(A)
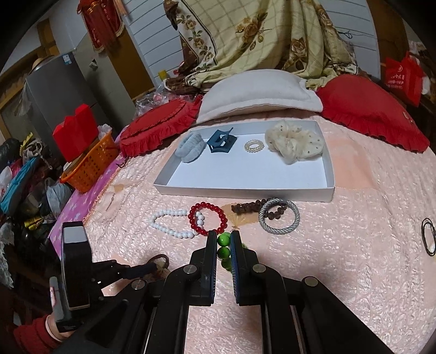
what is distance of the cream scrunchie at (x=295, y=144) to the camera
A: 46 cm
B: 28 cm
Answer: B
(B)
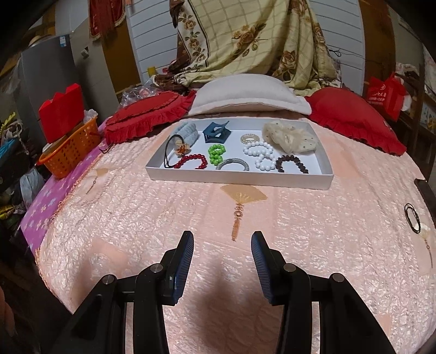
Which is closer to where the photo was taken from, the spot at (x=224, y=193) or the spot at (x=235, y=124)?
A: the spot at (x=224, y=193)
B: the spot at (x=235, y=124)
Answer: A
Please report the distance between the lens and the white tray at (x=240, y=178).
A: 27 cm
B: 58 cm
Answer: A
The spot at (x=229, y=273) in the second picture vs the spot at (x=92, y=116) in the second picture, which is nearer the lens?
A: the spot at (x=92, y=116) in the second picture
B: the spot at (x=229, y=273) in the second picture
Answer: B
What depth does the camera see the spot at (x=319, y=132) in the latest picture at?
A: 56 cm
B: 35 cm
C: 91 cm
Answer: B
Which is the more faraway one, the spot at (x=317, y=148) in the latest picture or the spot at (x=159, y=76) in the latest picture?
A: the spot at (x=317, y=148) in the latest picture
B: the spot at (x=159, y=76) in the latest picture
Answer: B
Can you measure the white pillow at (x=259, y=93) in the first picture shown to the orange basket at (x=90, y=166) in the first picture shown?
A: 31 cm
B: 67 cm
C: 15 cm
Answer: B
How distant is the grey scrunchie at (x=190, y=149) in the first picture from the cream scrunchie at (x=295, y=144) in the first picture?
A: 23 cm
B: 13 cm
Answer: A
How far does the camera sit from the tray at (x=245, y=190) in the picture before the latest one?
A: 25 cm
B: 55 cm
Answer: A
